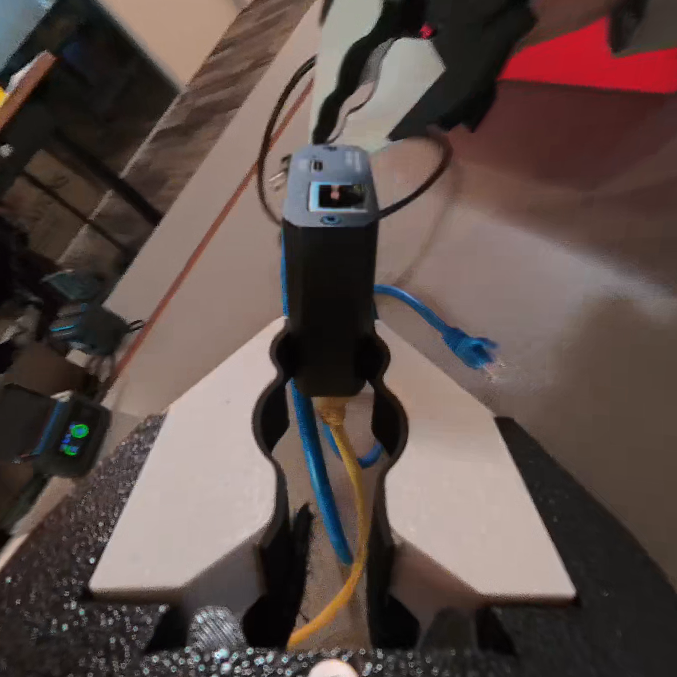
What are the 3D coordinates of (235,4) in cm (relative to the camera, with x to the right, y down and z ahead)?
(-89.2, -282.3, 414.4)

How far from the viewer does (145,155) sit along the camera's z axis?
144.36 inches

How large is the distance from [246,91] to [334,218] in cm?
334.3

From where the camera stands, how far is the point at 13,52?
125.02 inches

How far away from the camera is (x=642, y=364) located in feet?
0.728

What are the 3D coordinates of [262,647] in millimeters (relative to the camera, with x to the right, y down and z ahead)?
(-42, 171, 240)

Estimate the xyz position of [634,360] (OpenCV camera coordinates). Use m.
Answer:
(0.142, 0.012, 0.225)

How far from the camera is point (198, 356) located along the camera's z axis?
448mm

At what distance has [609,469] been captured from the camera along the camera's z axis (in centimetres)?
20.5

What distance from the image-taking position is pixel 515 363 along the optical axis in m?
0.258

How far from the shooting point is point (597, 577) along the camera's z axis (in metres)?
0.063

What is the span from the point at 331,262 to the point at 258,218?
442 millimetres

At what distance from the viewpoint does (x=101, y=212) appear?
353.7 centimetres

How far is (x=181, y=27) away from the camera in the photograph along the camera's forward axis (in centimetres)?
386.3
